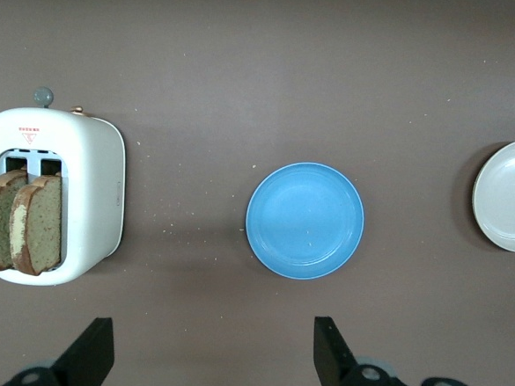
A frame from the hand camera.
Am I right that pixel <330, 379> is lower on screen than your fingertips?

yes

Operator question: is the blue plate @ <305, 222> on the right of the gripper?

yes

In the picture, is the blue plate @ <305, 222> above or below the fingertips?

above

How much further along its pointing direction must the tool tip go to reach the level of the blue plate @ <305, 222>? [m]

about 0.422 m

